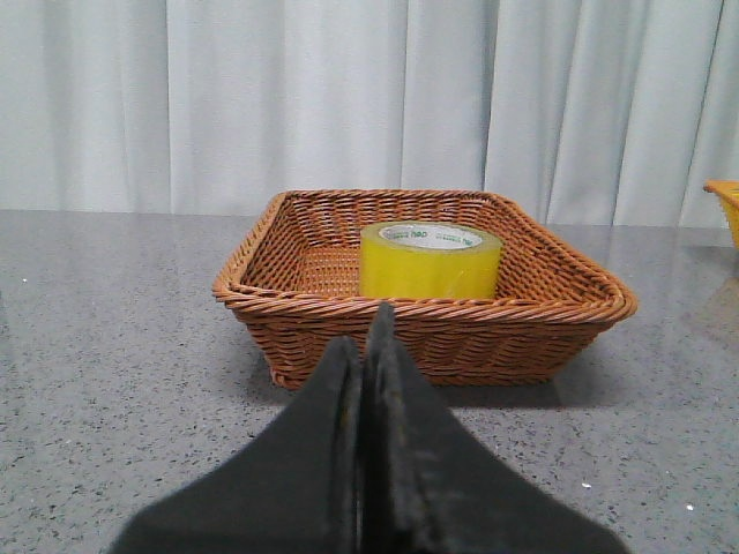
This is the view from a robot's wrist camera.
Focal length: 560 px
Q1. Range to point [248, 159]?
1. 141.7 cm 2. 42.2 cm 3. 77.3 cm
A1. 3

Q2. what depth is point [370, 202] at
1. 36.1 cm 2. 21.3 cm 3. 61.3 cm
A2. 3

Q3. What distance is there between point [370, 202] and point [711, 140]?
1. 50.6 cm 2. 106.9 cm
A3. 1

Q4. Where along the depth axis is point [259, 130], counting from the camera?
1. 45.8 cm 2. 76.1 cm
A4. 2

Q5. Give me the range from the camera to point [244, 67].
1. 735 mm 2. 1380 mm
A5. 1

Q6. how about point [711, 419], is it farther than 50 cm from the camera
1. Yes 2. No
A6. 2

